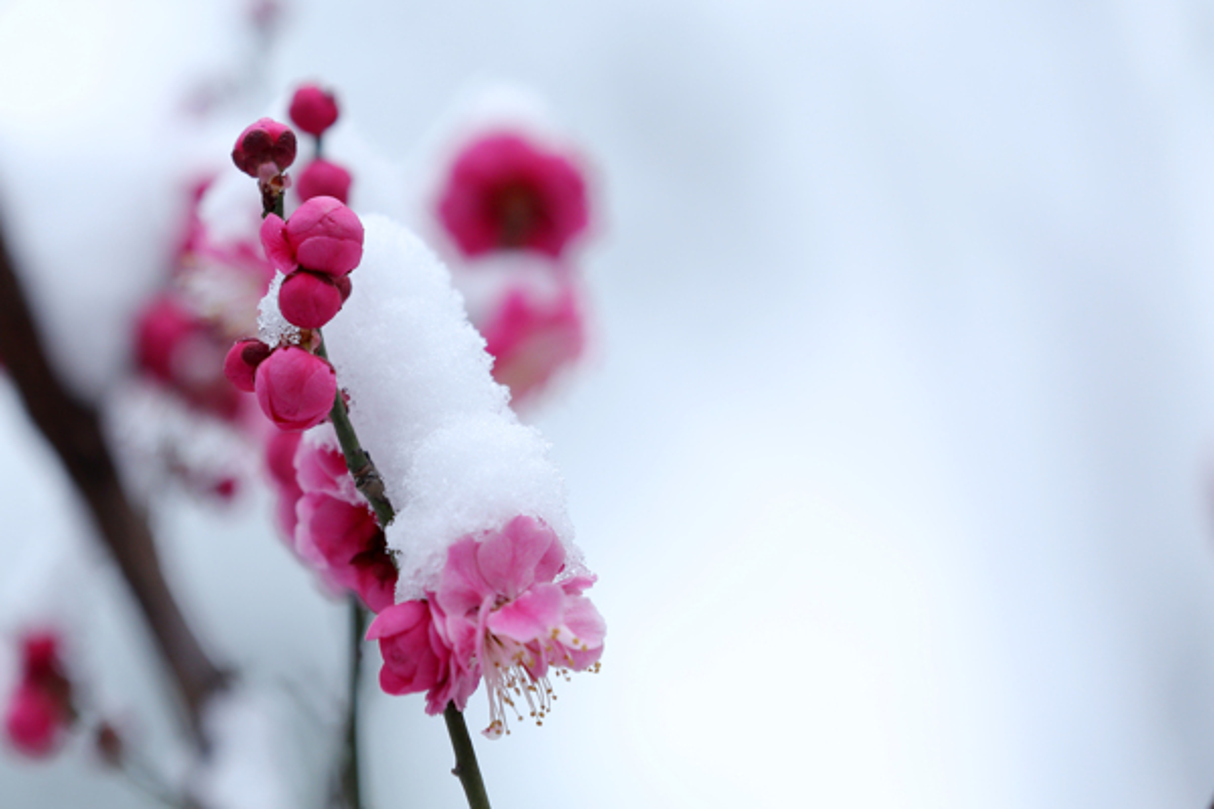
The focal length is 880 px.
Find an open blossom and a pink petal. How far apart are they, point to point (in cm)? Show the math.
Open blossom: at (494, 625), depth ~ 12.0 cm
Pink petal: at (514, 555), depth ~ 12.4 cm
Gap in the image plane ~ 0.9 cm
Depth gap = 12.4 - 12.0 = 0.4 cm
Straight-line distance = sqrt(gap in the image plane**2 + depth gap**2) = sqrt(0.9**2 + 0.4**2) = 1.0 cm
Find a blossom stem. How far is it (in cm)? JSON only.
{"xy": [359, 458], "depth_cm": 12.5}
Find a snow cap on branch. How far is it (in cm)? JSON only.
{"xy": [436, 411], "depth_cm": 14.1}
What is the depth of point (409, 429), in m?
0.140
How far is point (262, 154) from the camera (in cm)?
12.0
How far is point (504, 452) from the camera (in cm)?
13.1
